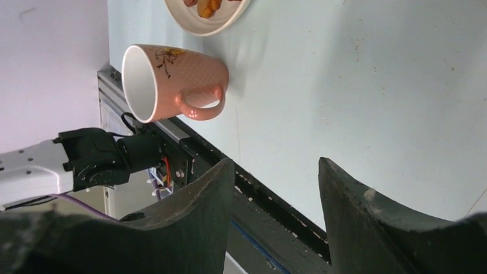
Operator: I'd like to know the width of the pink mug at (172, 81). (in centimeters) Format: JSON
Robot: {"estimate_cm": 7.2}
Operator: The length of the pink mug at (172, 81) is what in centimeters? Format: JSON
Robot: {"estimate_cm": 12.0}
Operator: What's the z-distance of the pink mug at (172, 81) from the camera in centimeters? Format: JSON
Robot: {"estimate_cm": 28.0}
